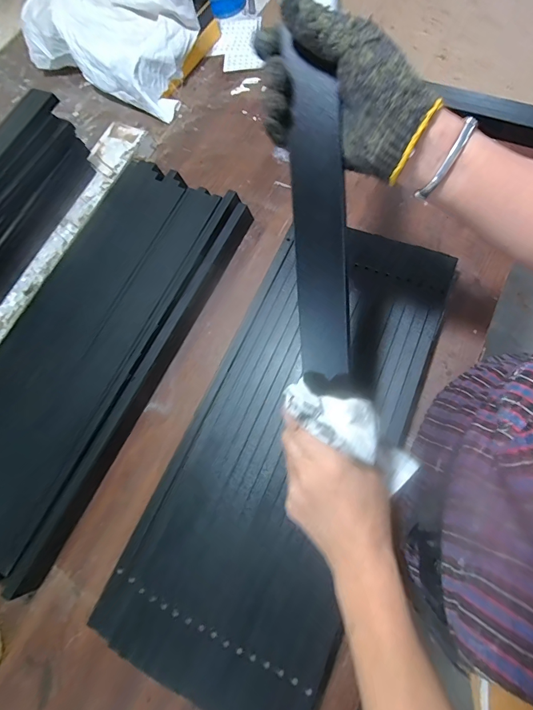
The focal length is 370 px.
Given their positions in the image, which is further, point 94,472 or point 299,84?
point 94,472

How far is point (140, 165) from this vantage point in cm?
62.5

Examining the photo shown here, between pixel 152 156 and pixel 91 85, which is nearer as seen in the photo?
pixel 152 156

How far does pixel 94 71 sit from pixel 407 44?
0.619 m

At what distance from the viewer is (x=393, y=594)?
294mm

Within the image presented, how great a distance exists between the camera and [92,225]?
0.612 meters

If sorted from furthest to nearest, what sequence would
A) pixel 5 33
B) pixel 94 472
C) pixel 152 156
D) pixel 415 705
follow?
pixel 5 33 → pixel 152 156 → pixel 94 472 → pixel 415 705

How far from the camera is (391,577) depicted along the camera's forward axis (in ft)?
0.982

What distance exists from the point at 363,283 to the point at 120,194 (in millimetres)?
425

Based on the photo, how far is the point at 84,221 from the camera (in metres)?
0.624

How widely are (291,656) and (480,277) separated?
0.499 m

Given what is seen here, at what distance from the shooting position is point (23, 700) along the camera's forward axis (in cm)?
52.2

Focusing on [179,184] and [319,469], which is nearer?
[319,469]

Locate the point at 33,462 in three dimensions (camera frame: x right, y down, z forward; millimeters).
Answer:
(-284, 124, 565)

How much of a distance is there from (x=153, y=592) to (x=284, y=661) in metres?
0.156

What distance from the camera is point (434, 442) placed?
0.358 metres

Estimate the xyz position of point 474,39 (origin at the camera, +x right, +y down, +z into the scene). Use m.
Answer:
(0.432, -0.659, 0.598)

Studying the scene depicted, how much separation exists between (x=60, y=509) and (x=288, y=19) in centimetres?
59.8

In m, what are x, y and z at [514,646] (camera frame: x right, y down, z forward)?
(0.120, 0.134, 0.181)

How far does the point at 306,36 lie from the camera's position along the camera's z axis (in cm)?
21.0

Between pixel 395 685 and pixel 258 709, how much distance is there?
0.698 feet

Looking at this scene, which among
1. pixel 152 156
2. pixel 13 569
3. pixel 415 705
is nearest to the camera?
pixel 415 705

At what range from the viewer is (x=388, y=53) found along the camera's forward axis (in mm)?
193
